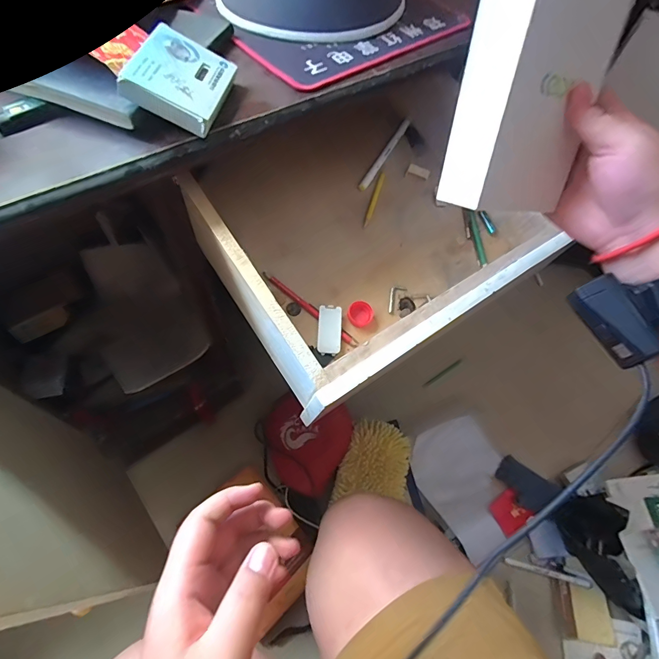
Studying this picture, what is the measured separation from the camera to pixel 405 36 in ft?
1.569

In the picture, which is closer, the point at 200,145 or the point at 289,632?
the point at 200,145

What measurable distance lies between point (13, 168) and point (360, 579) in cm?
57.2

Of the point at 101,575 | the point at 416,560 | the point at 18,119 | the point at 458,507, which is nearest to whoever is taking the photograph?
the point at 18,119

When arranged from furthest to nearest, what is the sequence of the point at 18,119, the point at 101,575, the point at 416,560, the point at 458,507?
the point at 458,507, the point at 416,560, the point at 101,575, the point at 18,119

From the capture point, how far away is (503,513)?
82.4 cm

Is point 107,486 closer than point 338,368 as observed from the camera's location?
No

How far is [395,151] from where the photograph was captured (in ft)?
1.954

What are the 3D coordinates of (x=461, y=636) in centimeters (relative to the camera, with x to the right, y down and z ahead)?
(13.8, 32.0, 40.4)

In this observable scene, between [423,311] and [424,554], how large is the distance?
32.4cm

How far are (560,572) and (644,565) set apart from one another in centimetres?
15.5

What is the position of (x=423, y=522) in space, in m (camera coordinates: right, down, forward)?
(0.134, 0.277, 0.555)

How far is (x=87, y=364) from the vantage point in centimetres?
76.4

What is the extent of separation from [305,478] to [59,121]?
2.078ft

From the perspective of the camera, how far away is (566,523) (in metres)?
0.791

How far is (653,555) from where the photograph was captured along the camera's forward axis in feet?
2.468

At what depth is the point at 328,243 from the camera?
52.4 centimetres

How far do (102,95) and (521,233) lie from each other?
20.82 inches

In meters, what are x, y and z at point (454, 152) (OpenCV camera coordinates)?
(0.097, -0.138, 0.302)

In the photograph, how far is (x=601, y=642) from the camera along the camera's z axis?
71.6 centimetres

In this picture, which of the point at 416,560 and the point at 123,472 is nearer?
the point at 416,560

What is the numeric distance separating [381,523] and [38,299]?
77.2cm

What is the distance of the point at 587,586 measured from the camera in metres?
0.760
